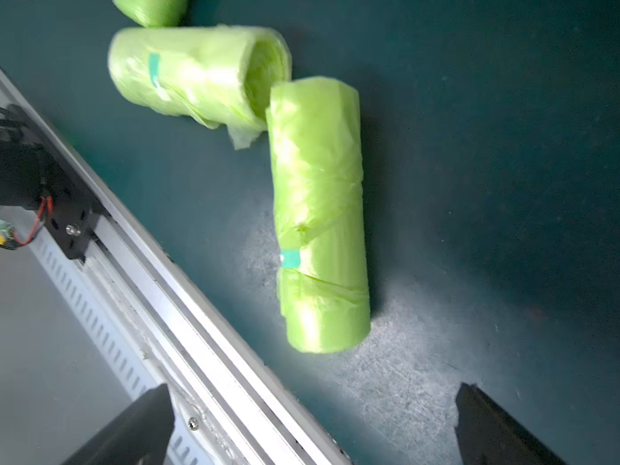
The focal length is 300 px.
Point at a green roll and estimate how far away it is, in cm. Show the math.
Pixel: (312, 114)
Edge pixels: (274, 217), (362, 212)
Size in the image = √((362 - 274)² + (217 - 212)²) = 88 px
Physical size ≈ 4.7 cm
Distance from the camera = focal length × physical size / size in the image = 300 × 4.7 / 88 = 16.0 cm
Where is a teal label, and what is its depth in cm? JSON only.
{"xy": [291, 259], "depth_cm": 16.0}
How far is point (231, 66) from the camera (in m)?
0.185
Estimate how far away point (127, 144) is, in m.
0.298
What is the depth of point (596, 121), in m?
0.151
